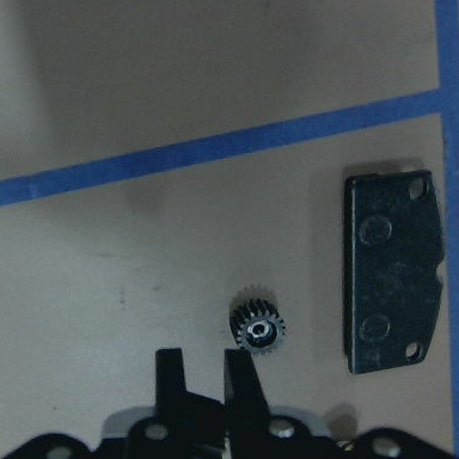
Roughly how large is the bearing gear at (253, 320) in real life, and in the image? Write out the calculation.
True size ≈ 2.2 cm
Edges: (242, 303), (271, 349)
Size in the image = √((271 − 242)² + (349 − 303)²) = 54 px
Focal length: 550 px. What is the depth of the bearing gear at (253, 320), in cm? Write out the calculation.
Depth = focal length × true size / size in the image = 550 × 2.2 / 54 = 22.4 cm
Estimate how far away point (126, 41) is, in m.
0.202
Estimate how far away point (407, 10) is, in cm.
21.3
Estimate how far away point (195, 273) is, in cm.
23.1
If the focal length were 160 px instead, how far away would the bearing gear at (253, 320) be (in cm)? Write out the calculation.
Depth = focal length × true size / size in the image = 160 × 2.2 / 54 = 6.5 cm
